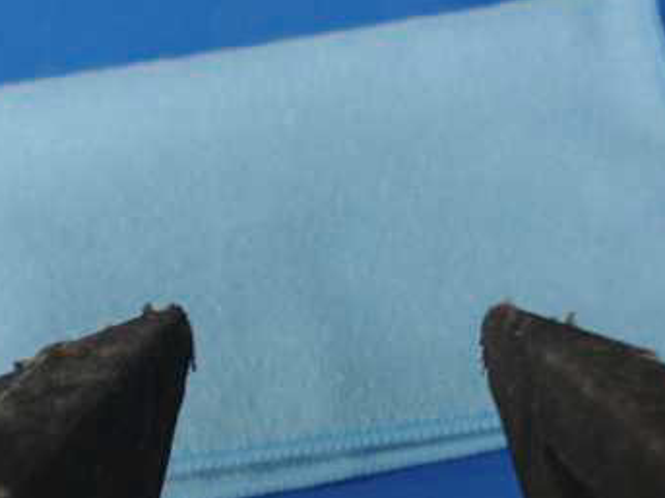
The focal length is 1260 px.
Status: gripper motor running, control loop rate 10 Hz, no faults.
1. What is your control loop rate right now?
10 Hz
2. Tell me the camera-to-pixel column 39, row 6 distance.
43.2 centimeters
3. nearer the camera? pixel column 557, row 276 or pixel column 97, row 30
pixel column 557, row 276
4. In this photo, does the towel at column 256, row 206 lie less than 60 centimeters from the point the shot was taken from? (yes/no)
yes
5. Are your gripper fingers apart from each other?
Yes, there is a clear gap between my two fingers.
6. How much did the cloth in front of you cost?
I can't tell its price.
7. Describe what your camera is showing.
My two dark, worn-looking gripper fingers are in front of a folded light blue cloth with a stitched edge, lying on a darker blue surface.
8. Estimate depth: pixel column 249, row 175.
37.7 centimeters
